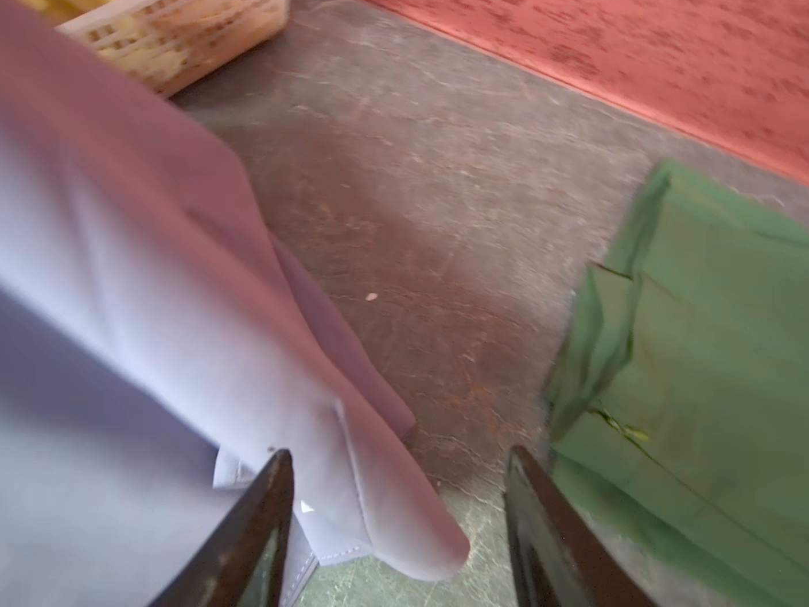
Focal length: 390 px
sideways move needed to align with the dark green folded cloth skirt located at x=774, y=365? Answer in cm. Right 23.2 centimeters.
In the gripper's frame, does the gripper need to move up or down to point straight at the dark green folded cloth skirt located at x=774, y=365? Down.
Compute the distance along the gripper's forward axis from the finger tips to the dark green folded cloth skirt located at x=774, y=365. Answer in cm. 12.3 centimeters.
